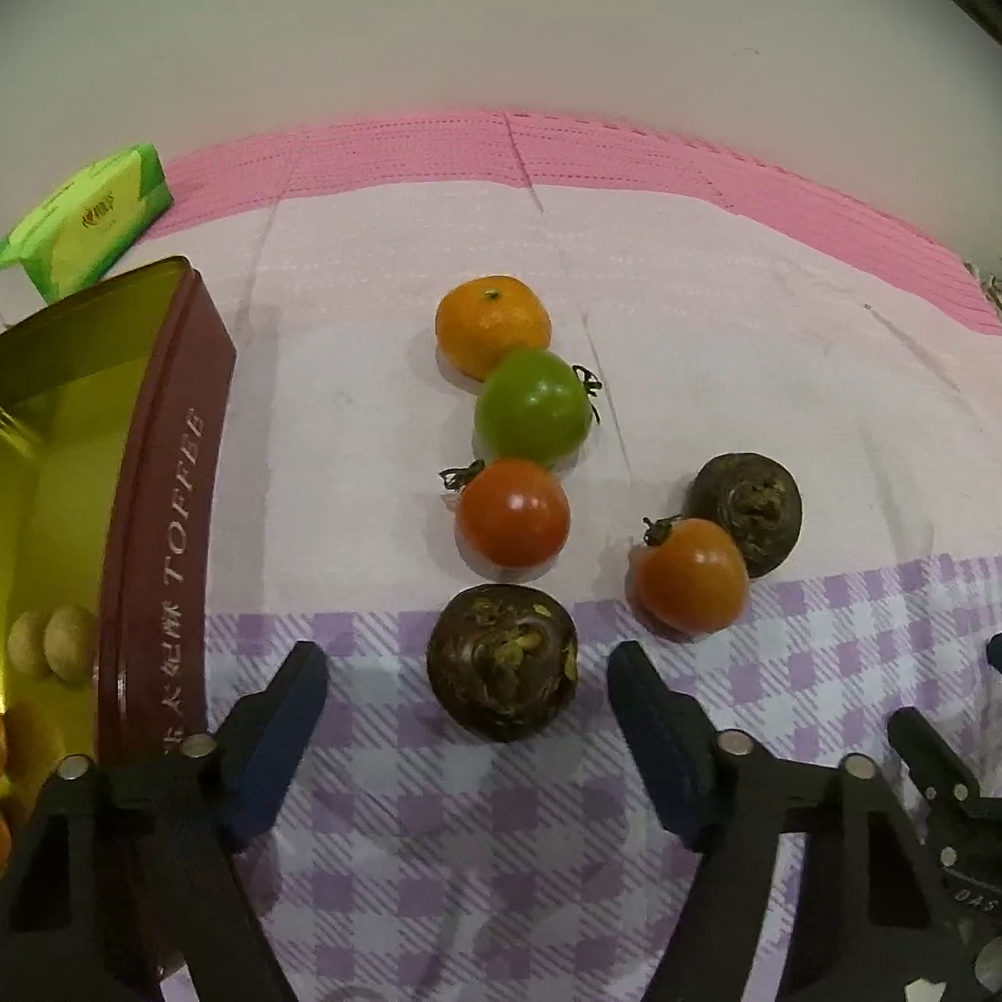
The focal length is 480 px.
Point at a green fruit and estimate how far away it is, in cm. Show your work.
Position in the image: (534, 408)
Edges: (479, 396), (593, 417)
Span in pixels = √((593 − 479)² + (417 − 396)²) = 116 px
Real span ≈ 3.4 cm
Depth = focal length × real span / span in pixels = 480 × 3.4 / 116 = 14.1 cm
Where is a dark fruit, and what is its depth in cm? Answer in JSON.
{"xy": [500, 655], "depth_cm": 11.0}
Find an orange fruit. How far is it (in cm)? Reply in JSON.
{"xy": [487, 318], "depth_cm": 14.6}
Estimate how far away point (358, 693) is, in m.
0.126
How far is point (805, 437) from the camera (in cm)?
16.5
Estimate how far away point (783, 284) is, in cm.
20.8
